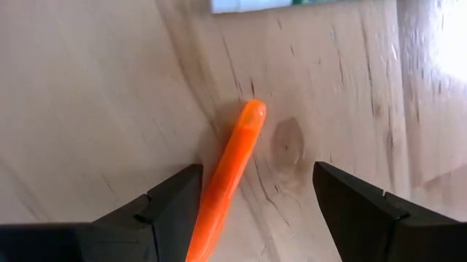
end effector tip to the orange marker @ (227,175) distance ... 1.0 in.
